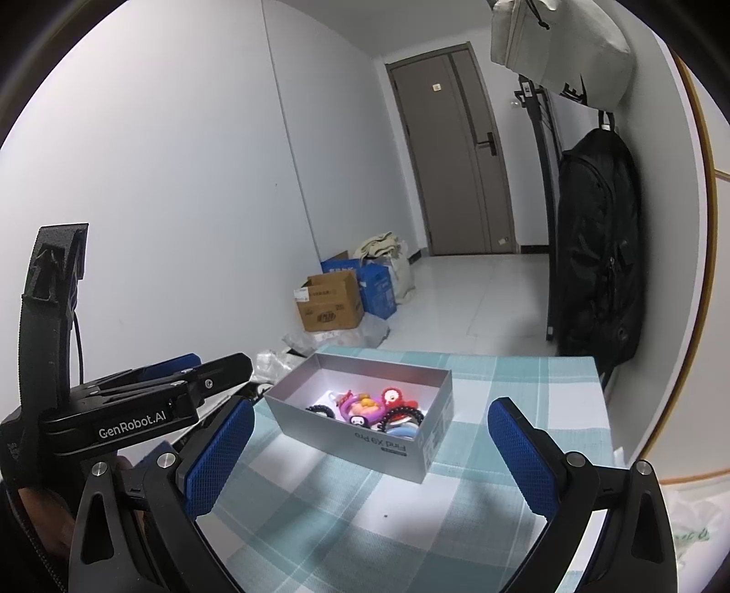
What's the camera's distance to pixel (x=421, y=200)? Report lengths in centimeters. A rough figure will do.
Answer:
Its depth is about 243 centimetres.
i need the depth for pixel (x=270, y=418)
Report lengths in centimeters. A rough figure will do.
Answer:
Somewhere near 34 centimetres.
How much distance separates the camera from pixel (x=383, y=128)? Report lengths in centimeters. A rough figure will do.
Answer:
Maybe 200 centimetres.
